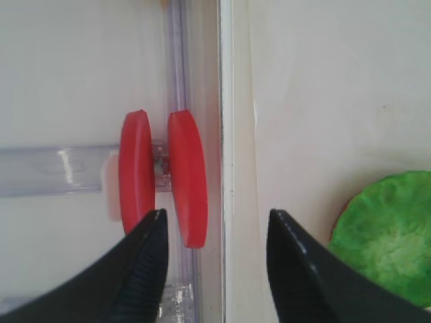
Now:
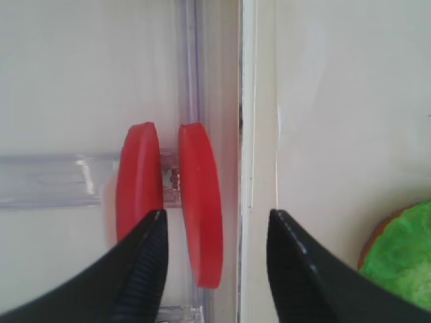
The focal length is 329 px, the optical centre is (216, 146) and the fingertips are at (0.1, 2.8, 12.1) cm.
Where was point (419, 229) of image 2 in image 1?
[377, 204]
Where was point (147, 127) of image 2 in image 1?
[141, 115]
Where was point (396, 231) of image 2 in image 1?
[358, 206]
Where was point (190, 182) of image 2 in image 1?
[180, 163]
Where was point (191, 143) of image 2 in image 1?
[180, 128]
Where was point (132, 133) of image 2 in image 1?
[128, 119]
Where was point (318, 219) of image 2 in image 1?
[292, 197]
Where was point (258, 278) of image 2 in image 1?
[241, 249]
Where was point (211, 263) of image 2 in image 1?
[198, 228]
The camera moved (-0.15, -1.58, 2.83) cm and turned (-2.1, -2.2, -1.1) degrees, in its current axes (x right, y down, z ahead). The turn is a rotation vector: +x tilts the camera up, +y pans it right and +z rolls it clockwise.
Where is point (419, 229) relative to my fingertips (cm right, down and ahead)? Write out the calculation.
Same point in image 1: (377, 204)
Lens distortion: small
With the camera's turn undone = (377, 204) rotated by (2.1, 2.2, 1.1) degrees = (391, 196)
Parallax in y = 196 − 229 = -33 px
Pixels from centre = 196 − 146 = 50 px
Depth = (focal length × move down − pixels from centre × move ahead) ÷ parallax = (329 × (-1.58) − 50 × 2.83) ÷ (-33) = (-519.82 − 141.5) ÷ (-33) = -661.32 ÷ (-33) = 20.0 cm
Right of the camera = (x − centre x) × depth ÷ focal length = (419 − 216) × 20.0 ÷ 329 = 12.3 cm
Down from the camera = (y − centre y) × depth ÷ focal length = (229 − 146) × 20.0 ÷ 329 = 5.0 cm
From the fingertips = (right, down, depth) − fingertips = (12.3, 5.0, 20.0) − (0.1, 2.8, 12.1) = (12.2, 2.2, 7.9) cm
If I closed now, would that point be between the fingertips? no
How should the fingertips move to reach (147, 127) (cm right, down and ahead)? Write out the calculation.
Same point in image 1: (141, 115)
Lens distortion: small
With the camera's turn undone = (141, 115) rotated by (2.1, 2.2, 1.1) degrees = (155, 102)
Parallax in y = 102 − 127 = -25 px
Pixels from centre = 102 − 146 = -44 px
Depth = (focal length × move down − pixels from centre × move ahead) ÷ parallax = (329 × (-1.58) − (-44) × 2.83) ÷ (-25) = (-519.82 − (-124.52)) ÷ (-25) = -395.3 ÷ (-25) = 15.8 cm
Right of the camera = (x − centre x) × depth ÷ focal length = (147 − 216) × 15.8 ÷ 329 = -3.3 cm
Down from the camera = (y − centre y) × depth ÷ focal length = (127 − 146) × 15.8 ÷ 329 = -0.9 cm
From the fingertips = (right, down, depth) − fingertips = (-3.3, -0.9, 15.8) − (0.1, 2.8, 12.1) = (-3.4, -3.7, 3.7) cm
If I closed now, would that point be between the fingertips? no
